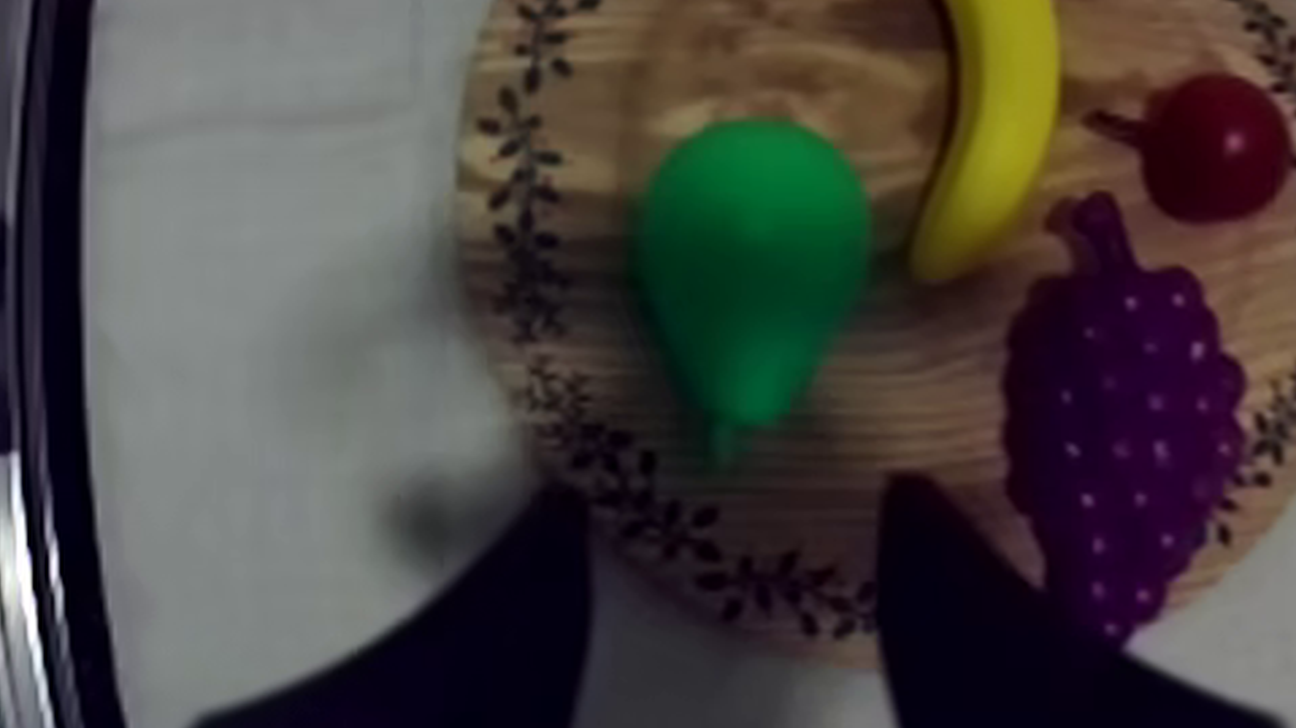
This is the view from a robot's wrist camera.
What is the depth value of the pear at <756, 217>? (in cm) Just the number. 26.2
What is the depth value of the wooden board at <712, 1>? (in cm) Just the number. 31.8
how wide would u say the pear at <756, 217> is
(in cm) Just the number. 6.0
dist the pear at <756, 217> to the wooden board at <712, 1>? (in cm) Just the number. 9.1
